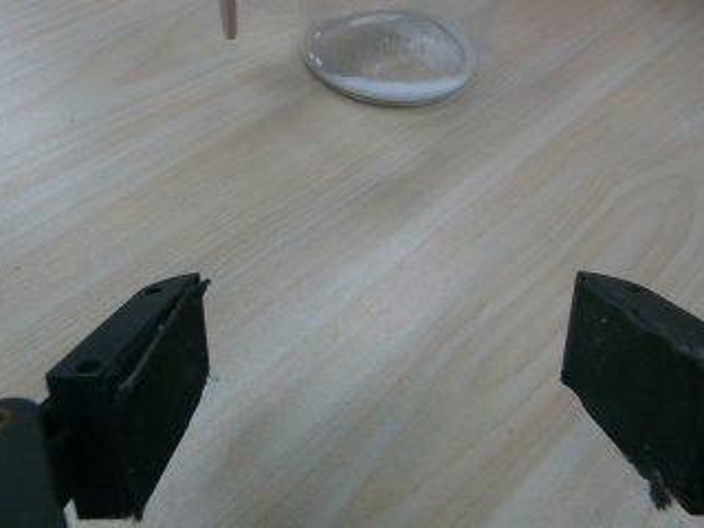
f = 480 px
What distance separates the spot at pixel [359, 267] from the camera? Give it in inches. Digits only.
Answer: 8
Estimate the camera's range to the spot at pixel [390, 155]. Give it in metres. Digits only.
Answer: 0.23
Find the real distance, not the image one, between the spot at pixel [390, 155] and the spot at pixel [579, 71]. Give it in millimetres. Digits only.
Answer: 140
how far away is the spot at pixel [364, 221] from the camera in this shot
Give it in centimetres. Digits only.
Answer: 21
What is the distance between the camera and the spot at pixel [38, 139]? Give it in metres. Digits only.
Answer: 0.22
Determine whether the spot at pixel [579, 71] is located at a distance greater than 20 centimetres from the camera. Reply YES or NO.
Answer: YES.
